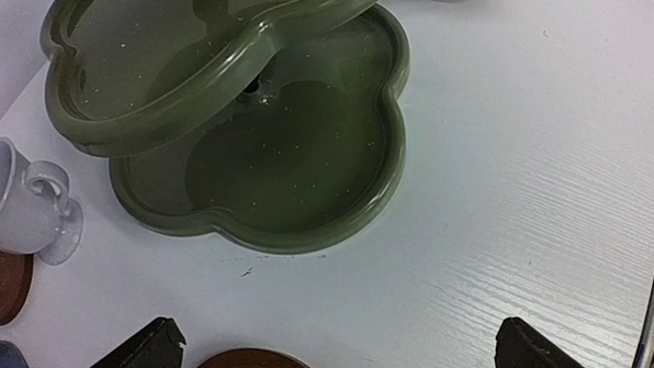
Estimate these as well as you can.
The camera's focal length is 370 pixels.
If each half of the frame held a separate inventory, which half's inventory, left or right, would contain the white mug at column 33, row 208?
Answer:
Left
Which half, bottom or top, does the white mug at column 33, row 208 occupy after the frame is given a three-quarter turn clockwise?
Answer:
Bottom
